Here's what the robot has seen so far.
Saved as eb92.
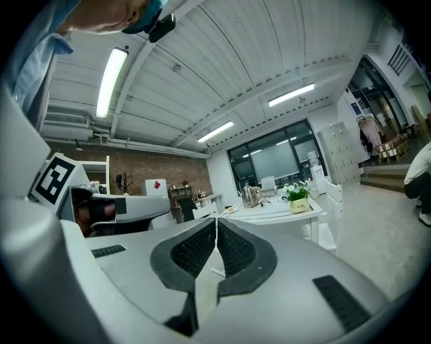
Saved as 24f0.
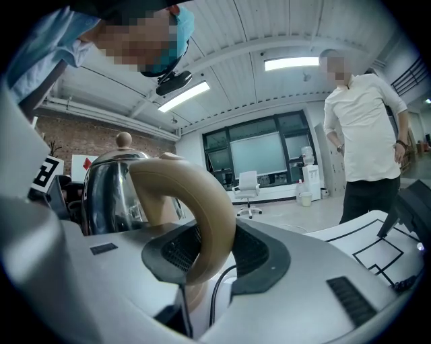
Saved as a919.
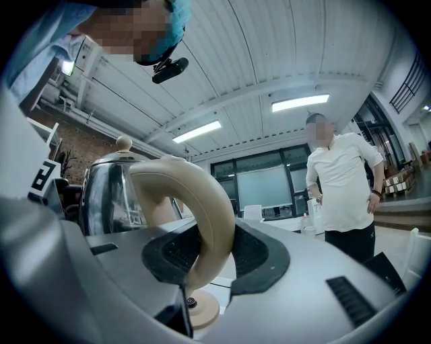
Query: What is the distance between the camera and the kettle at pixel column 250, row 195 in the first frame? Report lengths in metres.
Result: 0.95 m
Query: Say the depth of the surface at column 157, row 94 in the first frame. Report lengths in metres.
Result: 1.52 m
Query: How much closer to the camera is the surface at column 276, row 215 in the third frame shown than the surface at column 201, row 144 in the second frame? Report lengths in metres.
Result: 0.96 m
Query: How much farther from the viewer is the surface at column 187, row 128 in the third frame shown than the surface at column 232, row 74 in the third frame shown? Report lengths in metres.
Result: 1.20 m
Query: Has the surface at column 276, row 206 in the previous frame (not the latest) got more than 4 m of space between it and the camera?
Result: No
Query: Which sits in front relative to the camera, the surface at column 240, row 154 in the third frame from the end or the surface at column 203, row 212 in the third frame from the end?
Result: The surface at column 203, row 212 in the third frame from the end
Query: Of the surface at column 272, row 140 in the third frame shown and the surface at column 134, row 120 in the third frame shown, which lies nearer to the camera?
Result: The surface at column 134, row 120 in the third frame shown
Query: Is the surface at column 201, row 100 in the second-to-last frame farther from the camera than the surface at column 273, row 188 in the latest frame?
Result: No
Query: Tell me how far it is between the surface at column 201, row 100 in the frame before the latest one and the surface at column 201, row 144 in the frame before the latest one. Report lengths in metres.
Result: 1.56 m
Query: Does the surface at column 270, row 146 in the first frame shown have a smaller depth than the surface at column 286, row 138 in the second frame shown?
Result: No
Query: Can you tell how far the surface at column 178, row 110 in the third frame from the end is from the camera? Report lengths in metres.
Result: 2.09 m
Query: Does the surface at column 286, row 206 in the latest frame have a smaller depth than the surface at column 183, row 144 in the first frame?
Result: Yes
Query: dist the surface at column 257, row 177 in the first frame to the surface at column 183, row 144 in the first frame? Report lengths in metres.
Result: 3.19 m
